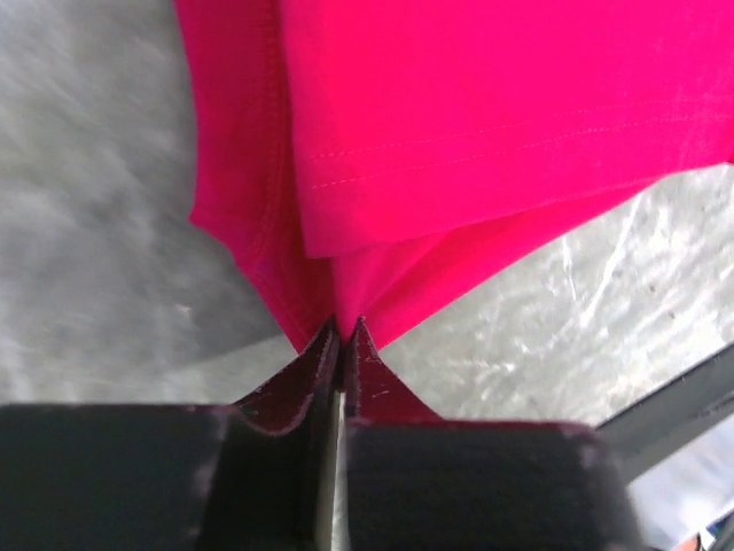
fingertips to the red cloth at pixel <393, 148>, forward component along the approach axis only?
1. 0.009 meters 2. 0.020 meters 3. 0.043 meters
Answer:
2.
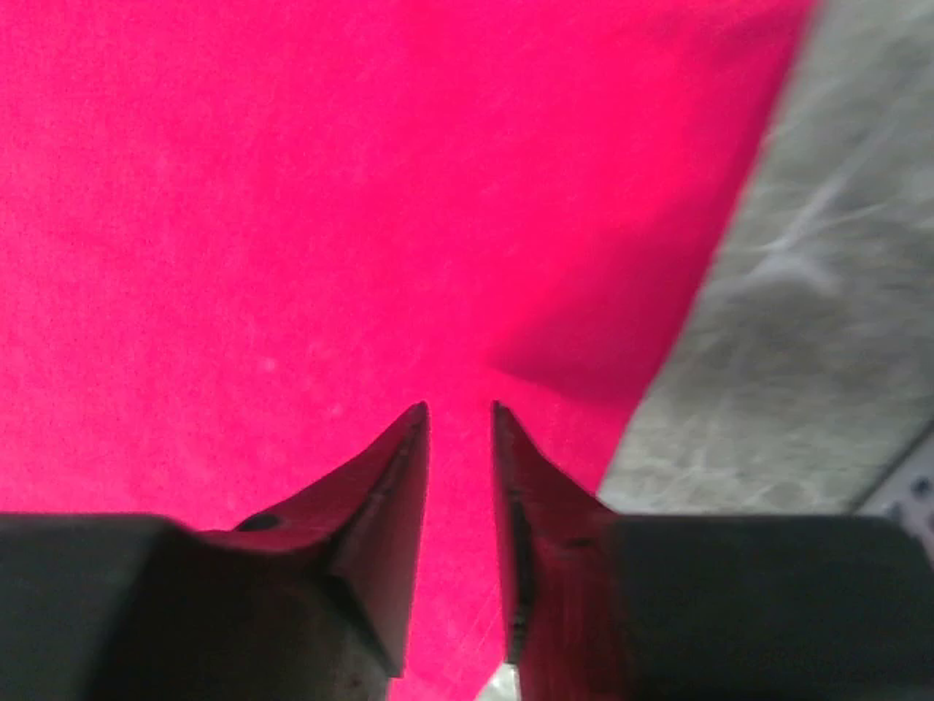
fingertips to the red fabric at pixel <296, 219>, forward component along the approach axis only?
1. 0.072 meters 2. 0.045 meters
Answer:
2.
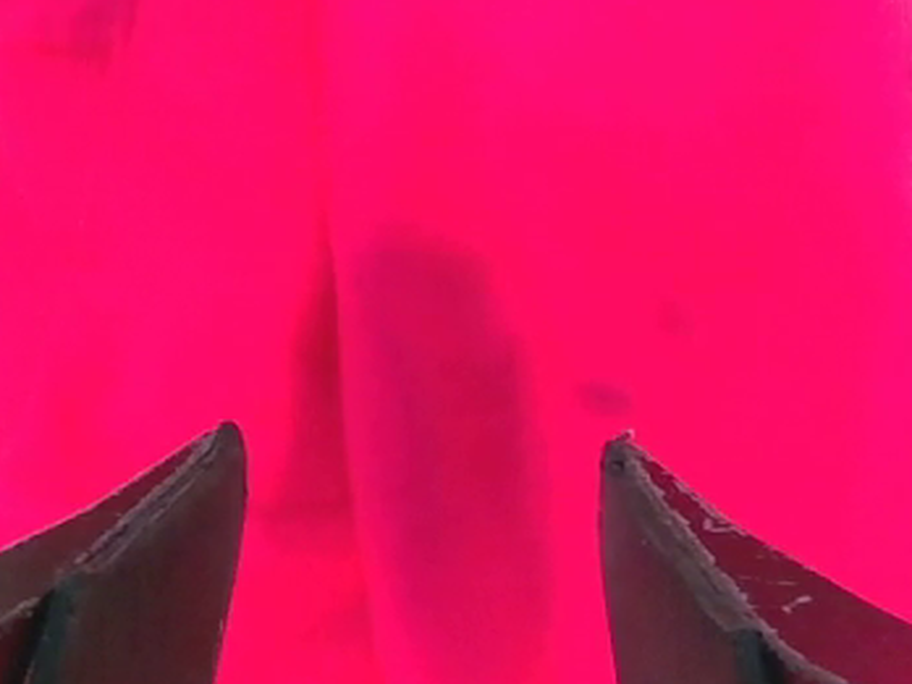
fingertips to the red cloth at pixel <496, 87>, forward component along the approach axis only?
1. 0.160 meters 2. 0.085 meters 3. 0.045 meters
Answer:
2.
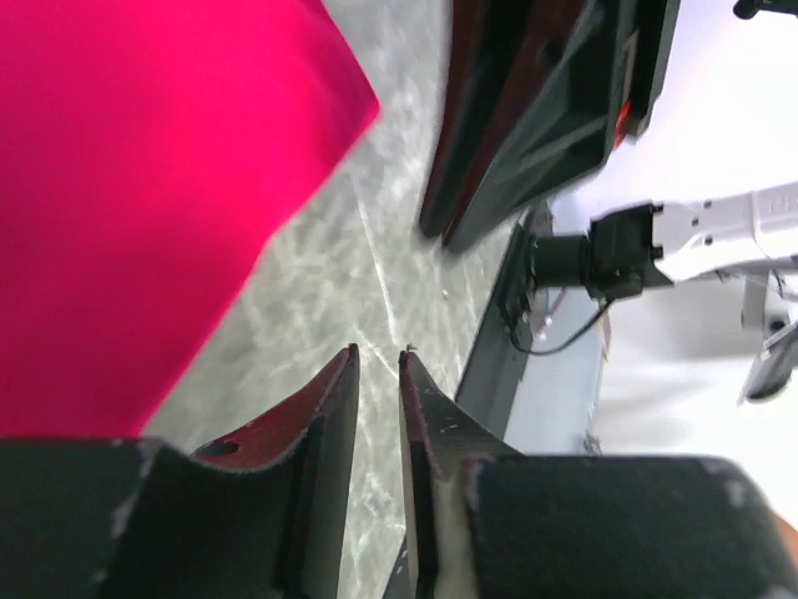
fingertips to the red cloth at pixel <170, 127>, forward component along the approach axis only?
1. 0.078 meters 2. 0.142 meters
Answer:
1.
